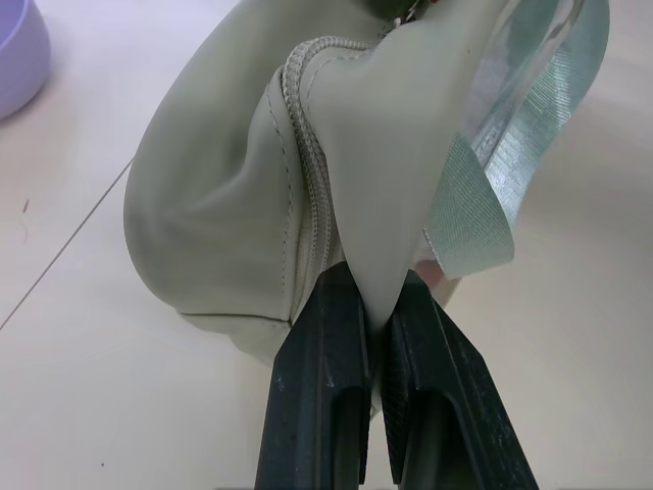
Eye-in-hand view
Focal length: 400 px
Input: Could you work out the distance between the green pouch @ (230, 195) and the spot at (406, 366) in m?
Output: 0.063 m
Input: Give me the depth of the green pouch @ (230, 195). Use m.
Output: 0.102 m
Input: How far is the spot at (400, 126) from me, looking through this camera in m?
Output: 0.069 m
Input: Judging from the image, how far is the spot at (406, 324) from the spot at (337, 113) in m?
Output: 0.040 m
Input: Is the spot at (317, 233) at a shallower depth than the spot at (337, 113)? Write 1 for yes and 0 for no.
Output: 0
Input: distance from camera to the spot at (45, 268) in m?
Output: 0.254 m
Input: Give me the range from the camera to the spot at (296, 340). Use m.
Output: 0.065 m
